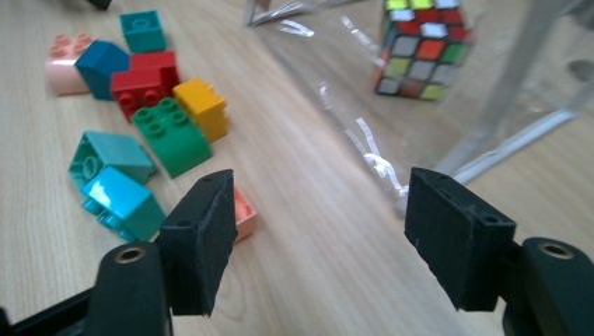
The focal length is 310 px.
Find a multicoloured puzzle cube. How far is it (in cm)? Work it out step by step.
Pixel: (426, 32)
Endpoints: (382, 43), (467, 53)
Apparent size = sqrt((467 - 382)^2 + (53 - 43)^2) = 86 px
Physical size: about 6.2 cm
Depth = focal length * physical size / apparent size = 310 * 6.2 / 86 = 22.3 cm
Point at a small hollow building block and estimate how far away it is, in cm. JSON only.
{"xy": [174, 136], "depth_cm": 19.4}
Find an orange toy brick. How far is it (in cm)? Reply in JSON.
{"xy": [65, 79], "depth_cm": 22.6}
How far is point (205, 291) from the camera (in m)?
0.071
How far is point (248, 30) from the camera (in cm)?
30.4
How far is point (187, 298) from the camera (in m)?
0.071
